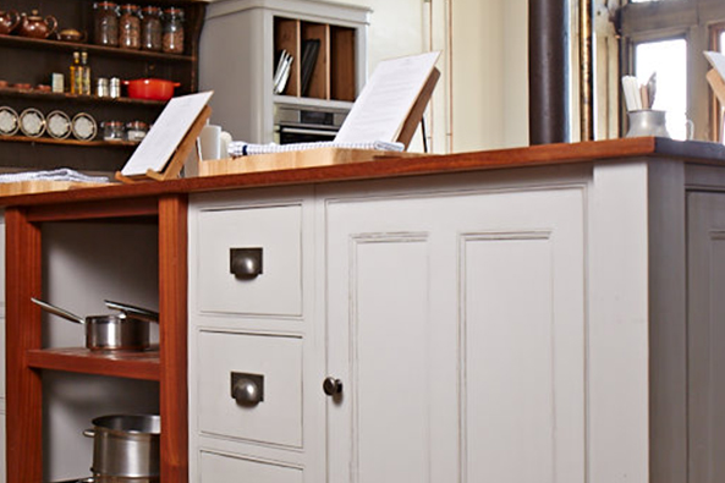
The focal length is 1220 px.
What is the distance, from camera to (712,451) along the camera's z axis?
2.04 metres

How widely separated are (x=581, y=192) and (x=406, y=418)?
0.59 meters

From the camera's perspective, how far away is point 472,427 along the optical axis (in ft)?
7.17

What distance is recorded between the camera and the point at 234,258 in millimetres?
2725

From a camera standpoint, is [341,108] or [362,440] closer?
[362,440]

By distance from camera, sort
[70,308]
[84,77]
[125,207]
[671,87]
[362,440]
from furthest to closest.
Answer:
[671,87], [84,77], [70,308], [125,207], [362,440]

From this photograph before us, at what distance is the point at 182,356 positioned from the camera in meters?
2.85

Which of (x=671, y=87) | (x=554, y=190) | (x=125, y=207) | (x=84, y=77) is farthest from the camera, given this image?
(x=671, y=87)

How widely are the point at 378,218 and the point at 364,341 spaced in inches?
9.7

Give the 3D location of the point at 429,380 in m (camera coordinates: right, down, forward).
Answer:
(0.13, 0.26, 2.27)

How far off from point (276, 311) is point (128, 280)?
1.26m

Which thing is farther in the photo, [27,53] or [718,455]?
[27,53]

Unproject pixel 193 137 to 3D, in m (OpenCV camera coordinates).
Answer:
(-0.44, -0.27, 3.19)

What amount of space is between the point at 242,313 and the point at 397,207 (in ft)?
1.81

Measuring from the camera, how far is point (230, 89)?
7.58 meters

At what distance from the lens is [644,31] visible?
9728mm

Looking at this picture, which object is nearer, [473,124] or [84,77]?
[84,77]

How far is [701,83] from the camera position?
941cm

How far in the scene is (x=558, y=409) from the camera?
6.68 feet

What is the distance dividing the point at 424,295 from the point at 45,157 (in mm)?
5474

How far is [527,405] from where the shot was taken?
6.86 feet

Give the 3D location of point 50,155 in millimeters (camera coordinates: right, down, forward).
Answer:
(-1865, -508, 7368)

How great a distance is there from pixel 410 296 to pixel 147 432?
116cm
